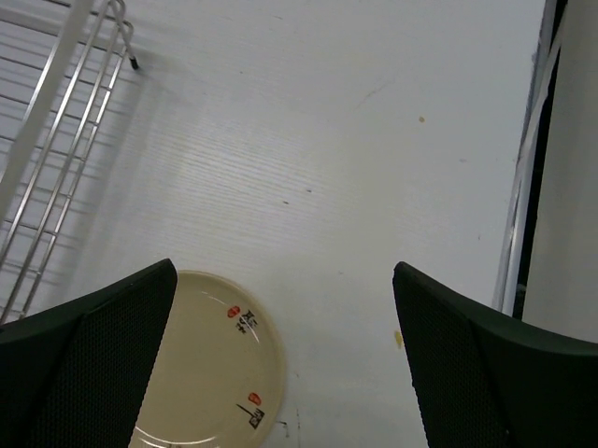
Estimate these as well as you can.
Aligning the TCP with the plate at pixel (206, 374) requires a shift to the left.
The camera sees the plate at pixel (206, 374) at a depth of 28.2 centimetres.
